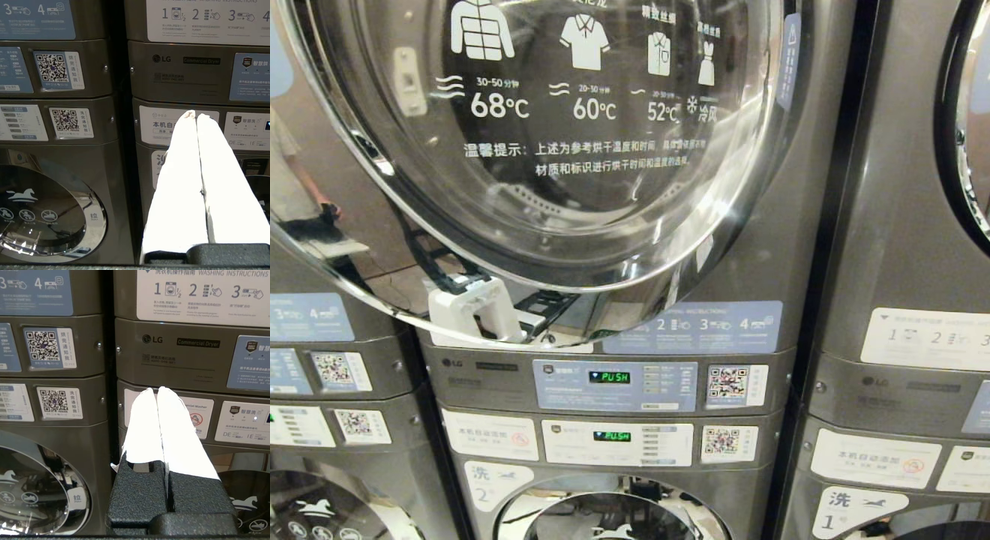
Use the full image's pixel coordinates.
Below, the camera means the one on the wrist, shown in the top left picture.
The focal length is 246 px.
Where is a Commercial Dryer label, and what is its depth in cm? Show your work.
Position in the image: (201, 60)
Endpoints: (183, 60), (220, 61)
Apparent size = √((220 - 183)² + (61 - 60)²) = 37 px
Physical size ≈ 7.7 cm
Depth = focal length · physical size / apparent size = 246 · 7.7 / 37 = 51.2 cm
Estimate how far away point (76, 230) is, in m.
0.871
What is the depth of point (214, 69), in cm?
52.1
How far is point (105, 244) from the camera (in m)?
0.900
